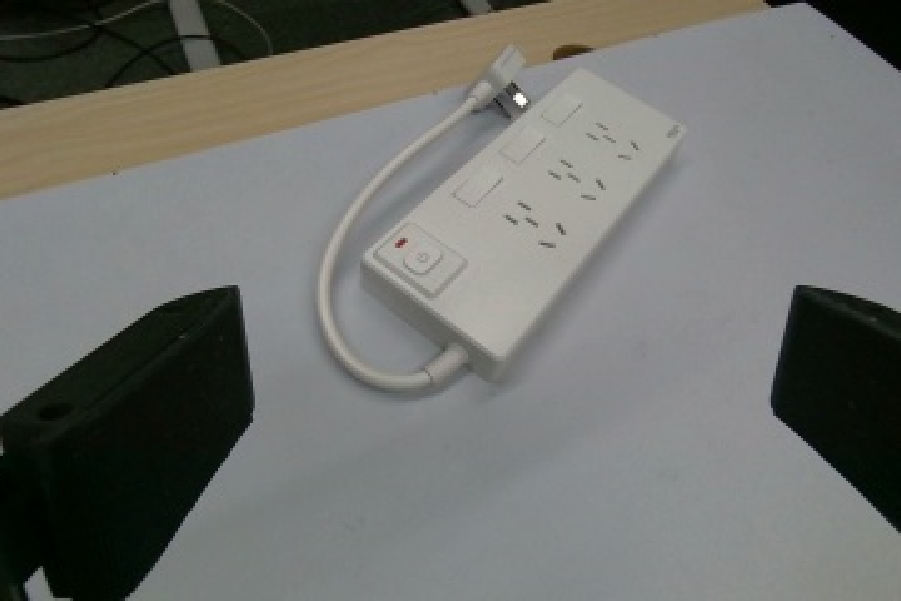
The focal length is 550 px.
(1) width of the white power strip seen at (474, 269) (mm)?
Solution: About 84 mm across.
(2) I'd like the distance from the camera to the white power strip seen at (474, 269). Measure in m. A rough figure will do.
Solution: I'd estimate 0.26 m.
